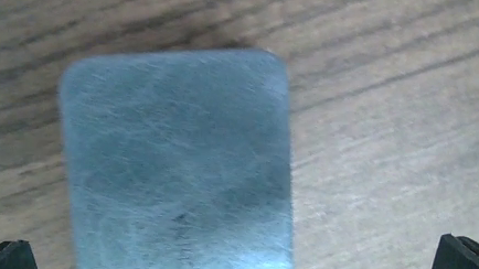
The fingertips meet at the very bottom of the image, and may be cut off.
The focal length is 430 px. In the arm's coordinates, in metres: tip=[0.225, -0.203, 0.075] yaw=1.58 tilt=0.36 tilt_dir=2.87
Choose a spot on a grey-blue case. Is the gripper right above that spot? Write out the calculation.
Grey-blue case: pixel (178, 136)
Where the gripper would land: (224, 217)
Offset right in the picture ≈ -0.013 m
Offset up in the picture ≈ 0.024 m
Picture right, in the arm's axes = (cos(yaw), sin(yaw)) = (cos(1.58), sin(1.58)) = (-0.009, 1.000)
Picture up, in the arm's axes = (-sin(yaw), cos(yaw)) = (-1.000, -0.009)
Move = offset right * picture right + offset up * picture up = -0.013 * (-0.009, 1.000) + 0.024 * (-1.000, -0.009) = (-0.024, -0.013) m
New position = tip + move = (0.225, -0.203) + (-0.024, -0.013) = (0.201, -0.216) m
Distance to move = sqrt((-0.024)^2 + (-0.013)^2) = 0.027 m
Lined up (within 0.02 m)? 0.027 >= 0.02, so no
